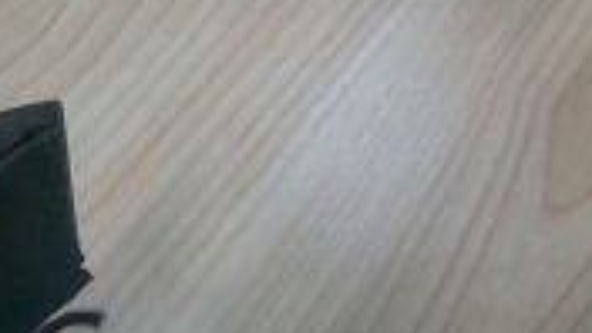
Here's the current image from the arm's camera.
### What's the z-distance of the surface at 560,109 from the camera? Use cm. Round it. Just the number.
15

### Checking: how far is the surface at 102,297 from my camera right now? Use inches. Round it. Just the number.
6

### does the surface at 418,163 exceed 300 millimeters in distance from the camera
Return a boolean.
false

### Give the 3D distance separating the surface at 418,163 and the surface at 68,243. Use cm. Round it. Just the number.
8

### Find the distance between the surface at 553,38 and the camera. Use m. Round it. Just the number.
0.16

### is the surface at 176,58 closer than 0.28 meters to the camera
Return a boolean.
true

